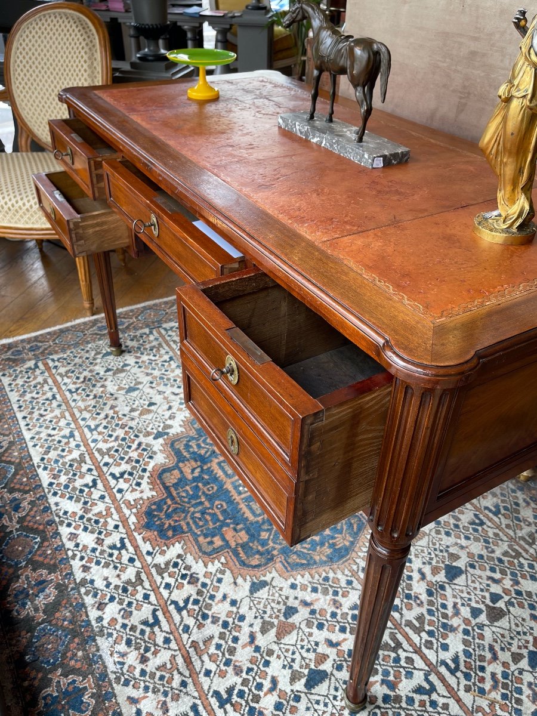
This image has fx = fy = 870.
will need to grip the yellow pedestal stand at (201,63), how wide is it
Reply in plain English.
To fit around the yellow pedestal stand at (201,63), the fingers should spread 0.19 meters.

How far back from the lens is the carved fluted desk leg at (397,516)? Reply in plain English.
Along the camera's viewing axis, the carved fluted desk leg at (397,516) is 1.64 meters out.

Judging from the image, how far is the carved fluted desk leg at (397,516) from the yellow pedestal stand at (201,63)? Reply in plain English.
The yellow pedestal stand at (201,63) lies at a distance from the carved fluted desk leg at (397,516) of about 1.54 meters.

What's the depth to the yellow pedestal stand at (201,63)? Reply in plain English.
The yellow pedestal stand at (201,63) lies at roughly 2.55 meters from the camera.

